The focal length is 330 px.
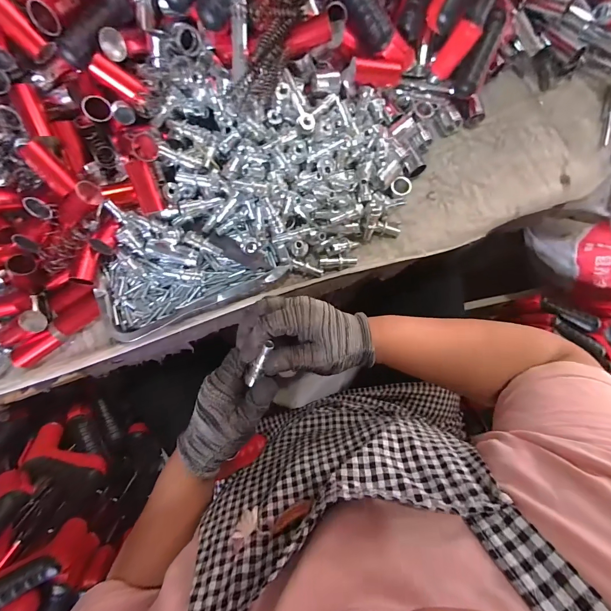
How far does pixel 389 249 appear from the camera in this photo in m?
0.477

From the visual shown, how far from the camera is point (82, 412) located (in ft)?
1.778

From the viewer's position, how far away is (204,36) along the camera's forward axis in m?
0.401

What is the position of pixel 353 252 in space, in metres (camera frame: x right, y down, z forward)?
(0.069, -0.077, 0.472)

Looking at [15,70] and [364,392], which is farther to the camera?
[364,392]

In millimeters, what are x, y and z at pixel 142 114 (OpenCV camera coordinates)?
(-195, -228, 392)

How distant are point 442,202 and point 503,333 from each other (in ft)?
0.745

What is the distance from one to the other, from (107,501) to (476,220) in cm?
73.4

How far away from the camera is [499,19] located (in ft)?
1.459

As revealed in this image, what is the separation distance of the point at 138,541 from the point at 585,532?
38.4cm

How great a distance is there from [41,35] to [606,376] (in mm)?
668

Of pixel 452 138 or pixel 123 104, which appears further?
pixel 452 138

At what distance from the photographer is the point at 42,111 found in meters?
0.391

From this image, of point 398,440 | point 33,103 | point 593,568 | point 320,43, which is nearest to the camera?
point 593,568

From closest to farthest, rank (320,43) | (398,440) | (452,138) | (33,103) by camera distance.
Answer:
(398,440) → (33,103) → (320,43) → (452,138)

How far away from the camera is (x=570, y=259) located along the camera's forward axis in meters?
0.620

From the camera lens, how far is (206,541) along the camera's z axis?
0.929 ft

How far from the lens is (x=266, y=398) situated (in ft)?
1.057

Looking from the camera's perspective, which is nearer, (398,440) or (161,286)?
(398,440)

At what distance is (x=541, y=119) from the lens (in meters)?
0.507

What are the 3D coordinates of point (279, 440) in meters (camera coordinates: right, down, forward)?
(-0.031, 0.161, 0.391)

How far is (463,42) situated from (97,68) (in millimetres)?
455

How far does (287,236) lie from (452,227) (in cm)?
24.5
